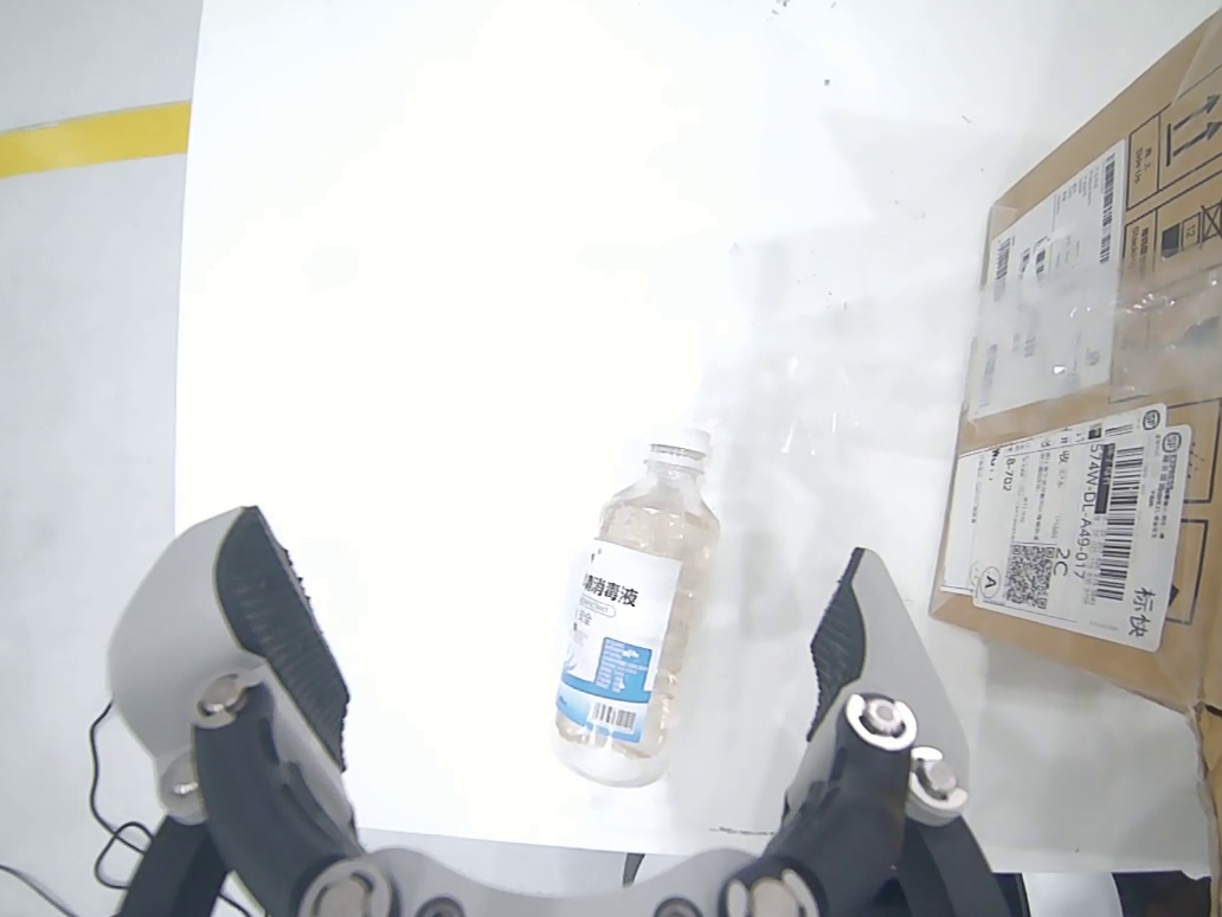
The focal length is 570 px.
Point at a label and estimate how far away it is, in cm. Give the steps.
Pixel: (619, 619)
Opposite edges: (594, 734), (636, 551)
Size in pixels = sqrt((636 - 594)^2 + (734 - 551)^2) = 188 px
Actual size ≈ 9.0 cm
Distance = focal length * actual size / size in pixels = 570 * 9.0 / 188 = 27.3 cm
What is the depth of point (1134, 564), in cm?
17.9
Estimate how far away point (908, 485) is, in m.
0.32
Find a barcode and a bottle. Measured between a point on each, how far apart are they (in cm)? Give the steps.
Barcode: at (1114, 562), depth ≈ 19.0 cm
Bottle: at (657, 536), depth ≈ 27.2 cm
Difference in the image plane ≈ 15.1 cm
Depth difference = 27.2 - 19.0 = 8.2 cm
Straight-line distance = sqrt(difference in the image plane^2 + depth difference^2) = sqrt(15.1^2 + 8.2^2) = 17.2 cm
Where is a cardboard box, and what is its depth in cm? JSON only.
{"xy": [1162, 327], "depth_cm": 17.6}
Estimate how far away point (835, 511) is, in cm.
32.3
